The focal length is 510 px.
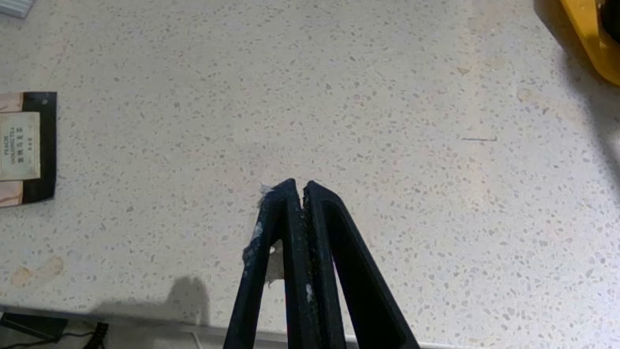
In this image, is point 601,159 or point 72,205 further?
point 601,159

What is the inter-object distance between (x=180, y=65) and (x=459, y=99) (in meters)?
0.213

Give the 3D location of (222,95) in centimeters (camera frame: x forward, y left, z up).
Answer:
(38.7, 6.7, 5.9)

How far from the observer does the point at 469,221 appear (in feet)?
1.197

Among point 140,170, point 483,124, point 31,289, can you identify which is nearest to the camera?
point 31,289

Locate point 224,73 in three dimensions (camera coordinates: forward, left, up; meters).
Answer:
(0.396, 0.067, 0.077)

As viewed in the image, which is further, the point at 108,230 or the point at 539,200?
the point at 539,200

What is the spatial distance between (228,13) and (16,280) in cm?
25.8

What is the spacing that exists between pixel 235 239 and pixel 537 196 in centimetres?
21.4

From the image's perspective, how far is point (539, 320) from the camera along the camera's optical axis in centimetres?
34.1

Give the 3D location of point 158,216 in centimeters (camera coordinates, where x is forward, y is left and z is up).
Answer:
(34.1, 10.4, -2.8)

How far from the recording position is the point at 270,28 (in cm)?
41.9

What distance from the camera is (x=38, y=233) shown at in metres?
0.327

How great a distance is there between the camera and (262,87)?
0.395 meters

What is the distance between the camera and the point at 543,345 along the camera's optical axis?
1.097ft

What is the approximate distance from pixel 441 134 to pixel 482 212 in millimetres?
64

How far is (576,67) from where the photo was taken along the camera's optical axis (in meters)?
0.432

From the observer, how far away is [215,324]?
0.318 meters

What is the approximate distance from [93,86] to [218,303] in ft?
0.625

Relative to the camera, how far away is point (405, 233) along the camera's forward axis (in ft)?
1.168

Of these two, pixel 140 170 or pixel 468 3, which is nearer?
pixel 140 170

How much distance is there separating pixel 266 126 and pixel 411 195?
114mm

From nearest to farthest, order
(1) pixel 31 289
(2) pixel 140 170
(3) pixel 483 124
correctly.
(1) pixel 31 289, (2) pixel 140 170, (3) pixel 483 124
